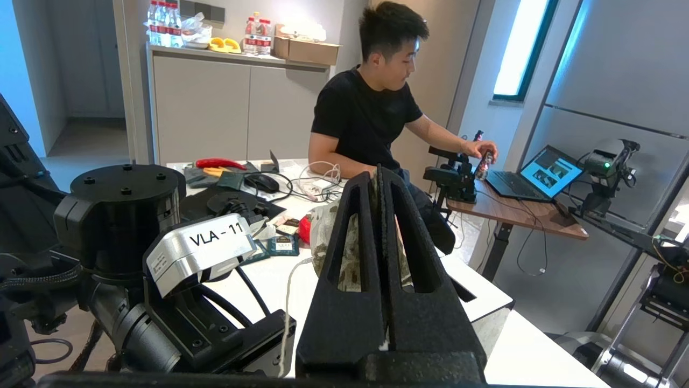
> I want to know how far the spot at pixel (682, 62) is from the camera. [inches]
Estimated at 50.0 inches.
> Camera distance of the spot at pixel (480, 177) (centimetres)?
Approximately 136.0 centimetres.
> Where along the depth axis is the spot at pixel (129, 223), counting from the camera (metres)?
I'd say 0.217 metres.
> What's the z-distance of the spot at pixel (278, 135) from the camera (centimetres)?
Roughly 237.4 centimetres.
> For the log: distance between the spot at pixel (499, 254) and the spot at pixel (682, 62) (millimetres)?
Roughly 986 millimetres.
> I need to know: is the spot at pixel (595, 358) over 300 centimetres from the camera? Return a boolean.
false
